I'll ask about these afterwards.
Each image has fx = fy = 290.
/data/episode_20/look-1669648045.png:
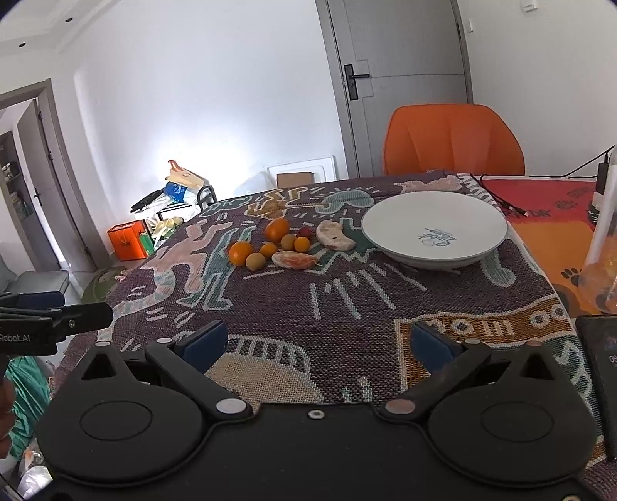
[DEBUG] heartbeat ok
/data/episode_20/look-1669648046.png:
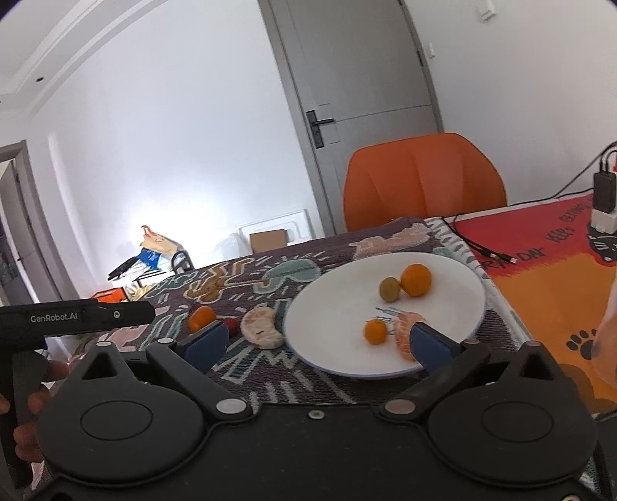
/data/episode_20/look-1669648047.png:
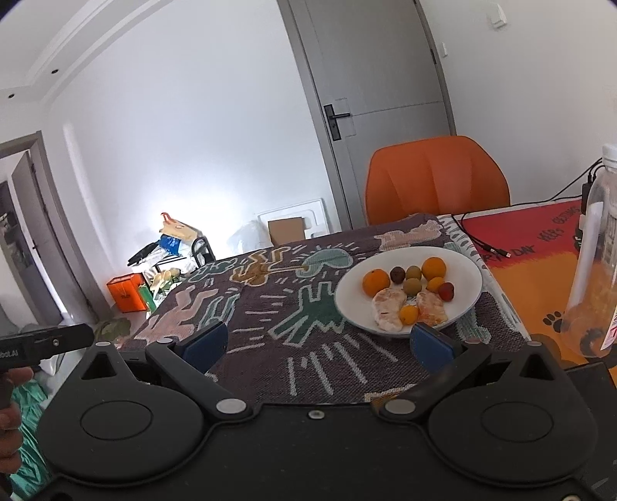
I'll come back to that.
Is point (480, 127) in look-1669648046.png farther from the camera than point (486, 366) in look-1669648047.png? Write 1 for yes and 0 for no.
1
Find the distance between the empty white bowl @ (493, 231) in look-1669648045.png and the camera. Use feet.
1.1 feet.
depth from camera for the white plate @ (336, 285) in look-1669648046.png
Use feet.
1.2 feet.
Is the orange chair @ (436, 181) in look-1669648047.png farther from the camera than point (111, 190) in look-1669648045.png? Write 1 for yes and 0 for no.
0
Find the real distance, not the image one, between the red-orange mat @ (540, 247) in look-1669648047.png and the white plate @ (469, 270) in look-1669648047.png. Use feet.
0.7 feet.
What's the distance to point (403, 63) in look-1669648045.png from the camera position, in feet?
4.6 feet.
